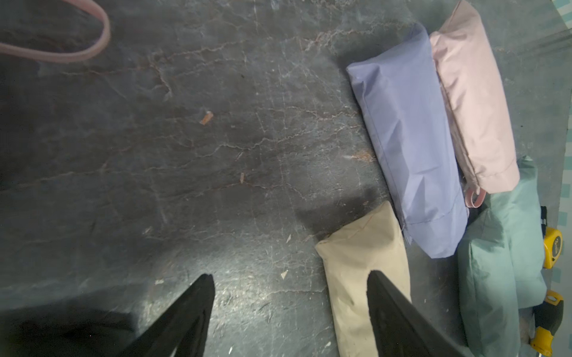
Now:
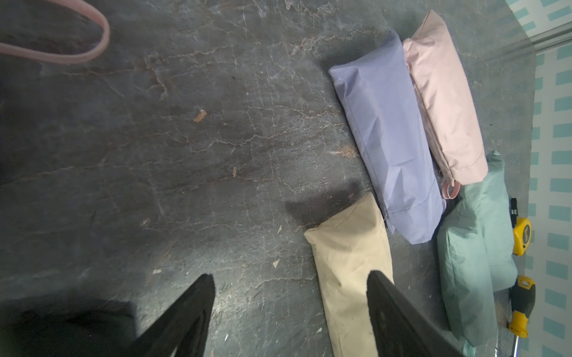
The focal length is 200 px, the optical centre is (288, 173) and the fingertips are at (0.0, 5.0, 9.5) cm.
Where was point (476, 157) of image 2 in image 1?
[507, 164]
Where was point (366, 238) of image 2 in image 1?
[383, 253]
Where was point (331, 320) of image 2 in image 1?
[341, 337]
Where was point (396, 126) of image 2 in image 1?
[420, 130]
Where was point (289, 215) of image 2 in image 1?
[299, 223]
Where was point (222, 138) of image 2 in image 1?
[230, 142]
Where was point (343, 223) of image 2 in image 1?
[357, 234]
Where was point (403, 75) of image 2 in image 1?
[429, 73]
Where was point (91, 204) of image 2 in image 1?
[92, 212]
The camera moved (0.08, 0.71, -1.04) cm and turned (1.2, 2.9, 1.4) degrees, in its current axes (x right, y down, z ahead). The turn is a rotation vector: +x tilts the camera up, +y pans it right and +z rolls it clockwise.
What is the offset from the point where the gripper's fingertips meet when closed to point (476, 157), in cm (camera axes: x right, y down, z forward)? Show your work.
Same point in image 1: (507, 164)
Lens distortion: small
Without the rotation = (507, 164) rotated by (-1.2, -2.9, -1.4) degrees = (485, 164)
Shift in x = 485 − 476 = 9 px, too small to triangulate
Depth by eye ≈ 22.5 cm
Right of the camera = (x − centre x) × depth ÷ focal length = (476 − 288) × 22.5 ÷ 200 = 21.1 cm
Down from the camera = (y − centre y) × depth ÷ focal length = (157 − 173) × 22.5 ÷ 200 = -1.8 cm
From the fingertips = (right, down, depth) − fingertips = (21.1, -1.8, 22.5) − (0.0, 5.0, 9.5) = (21.1, -6.8, 13.0) cm
Between the fingers? no
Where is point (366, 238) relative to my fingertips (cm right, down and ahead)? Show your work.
Same point in image 1: (383, 253)
Lens distortion: small
Without the rotation = (383, 253) rotated by (-1.2, -2.9, -1.4) degrees = (374, 254)
Shift in y = 254 − 238 = 16 px
Pixels from centre = 254 − 173 = 81 px
Depth = (focal length × move down − pixels from centre × move ahead) ÷ shift = (200 × 0.71 − 81 × (-1.04)) ÷ 16 = (142 − (-84.24)) ÷ 16 = 226.24 ÷ 16 = 14.1 cm
Right of the camera ≈ 5.5 cm
Down from the camera ≈ 4.3 cm
From the fingertips = (right, down, depth) − fingertips = (5.5, 4.3, 14.1) − (0.0, 5.0, 9.5) = (5.5, -0.7, 4.6) cm
Between the fingers? no
